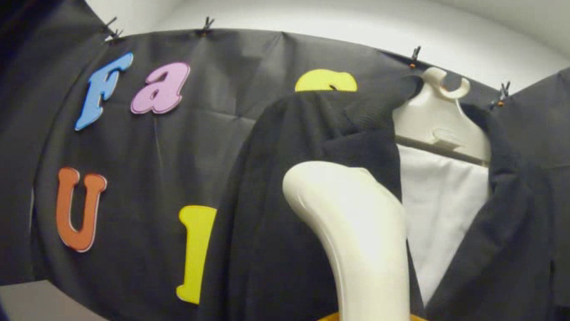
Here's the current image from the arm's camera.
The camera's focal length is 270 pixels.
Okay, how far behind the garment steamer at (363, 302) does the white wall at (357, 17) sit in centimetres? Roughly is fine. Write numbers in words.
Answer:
ninety-nine centimetres
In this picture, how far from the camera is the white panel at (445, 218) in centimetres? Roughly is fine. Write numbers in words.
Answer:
twenty-one centimetres
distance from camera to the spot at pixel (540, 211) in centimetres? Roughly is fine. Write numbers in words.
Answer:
nineteen centimetres
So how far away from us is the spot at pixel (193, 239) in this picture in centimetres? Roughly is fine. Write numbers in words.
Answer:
sixty-six centimetres
